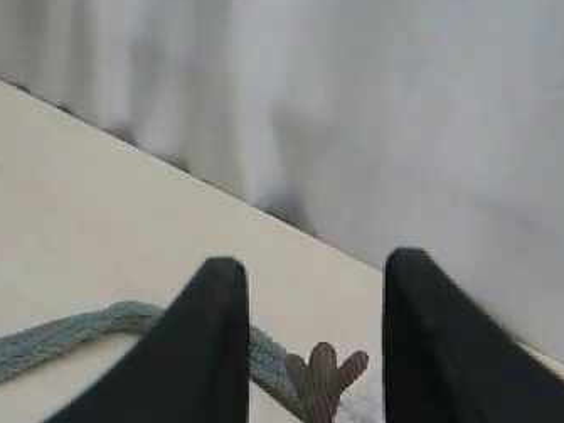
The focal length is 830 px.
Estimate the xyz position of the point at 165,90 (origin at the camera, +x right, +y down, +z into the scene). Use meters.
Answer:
(-0.119, -0.123, 0.838)

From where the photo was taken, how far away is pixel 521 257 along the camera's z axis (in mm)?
738

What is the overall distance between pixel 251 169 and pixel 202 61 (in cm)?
12.0

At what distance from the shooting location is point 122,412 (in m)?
0.078

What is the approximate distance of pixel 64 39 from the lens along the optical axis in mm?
867

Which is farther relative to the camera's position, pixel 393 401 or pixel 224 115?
pixel 224 115

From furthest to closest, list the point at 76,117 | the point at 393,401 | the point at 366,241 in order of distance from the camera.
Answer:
the point at 76,117, the point at 366,241, the point at 393,401

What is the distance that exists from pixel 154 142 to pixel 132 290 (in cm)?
20.6

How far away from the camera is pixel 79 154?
86.6 cm

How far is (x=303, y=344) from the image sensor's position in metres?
0.722

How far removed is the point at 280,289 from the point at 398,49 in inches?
9.52

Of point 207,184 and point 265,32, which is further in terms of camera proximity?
point 207,184

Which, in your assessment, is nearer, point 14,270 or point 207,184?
point 14,270

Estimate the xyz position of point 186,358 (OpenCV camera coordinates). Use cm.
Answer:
(-1.0, 1.5, 8.8)

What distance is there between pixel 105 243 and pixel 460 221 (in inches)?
12.72

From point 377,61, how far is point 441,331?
637 mm

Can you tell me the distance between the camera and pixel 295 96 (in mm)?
767

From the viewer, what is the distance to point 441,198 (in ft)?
2.448

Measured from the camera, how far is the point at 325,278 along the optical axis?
794mm

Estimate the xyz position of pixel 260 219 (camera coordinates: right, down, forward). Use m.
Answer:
(-0.022, 0.008, 0.842)

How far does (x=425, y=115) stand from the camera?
28.12 inches

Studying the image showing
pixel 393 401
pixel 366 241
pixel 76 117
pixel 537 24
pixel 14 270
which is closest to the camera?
pixel 393 401

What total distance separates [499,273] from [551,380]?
27.37 inches
